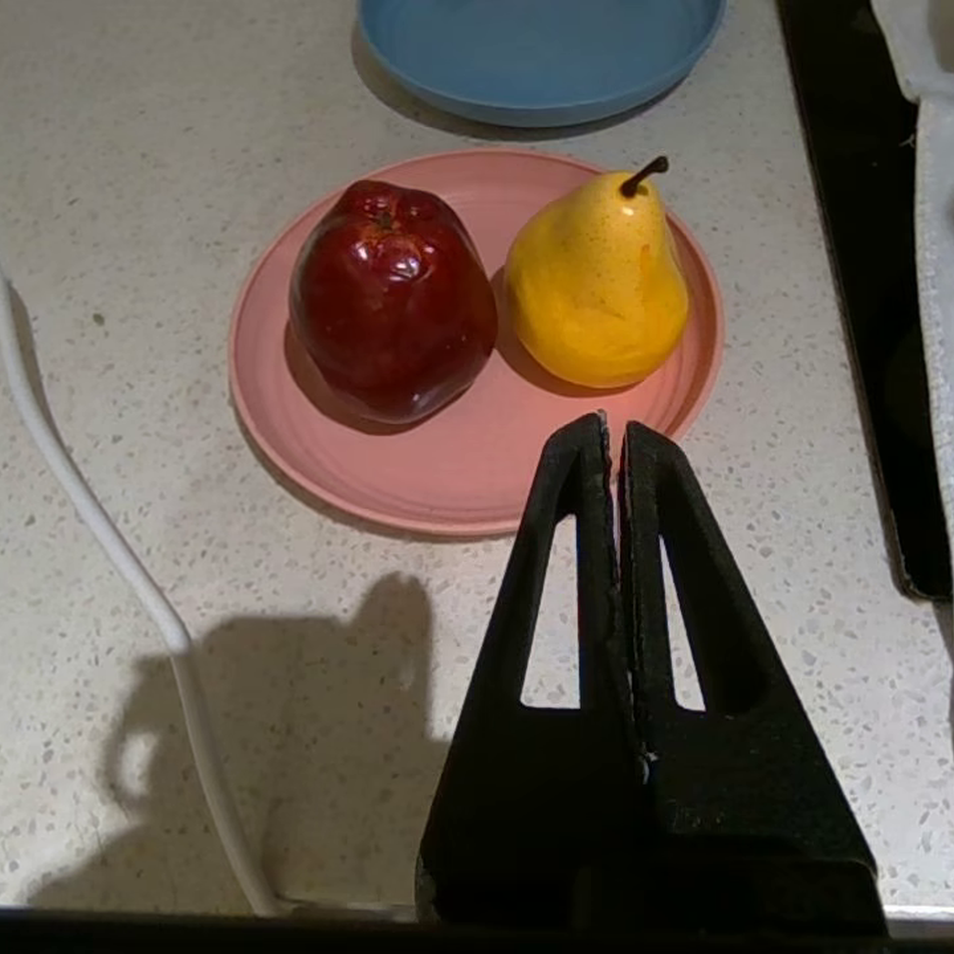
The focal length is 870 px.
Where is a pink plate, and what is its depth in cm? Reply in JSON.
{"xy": [431, 478], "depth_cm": 33.2}
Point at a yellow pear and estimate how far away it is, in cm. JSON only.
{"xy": [596, 286], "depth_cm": 31.5}
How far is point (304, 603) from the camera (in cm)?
31.0
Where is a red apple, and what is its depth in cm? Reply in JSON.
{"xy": [395, 319], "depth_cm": 28.5}
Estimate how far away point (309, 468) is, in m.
0.321
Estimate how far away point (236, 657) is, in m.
0.301
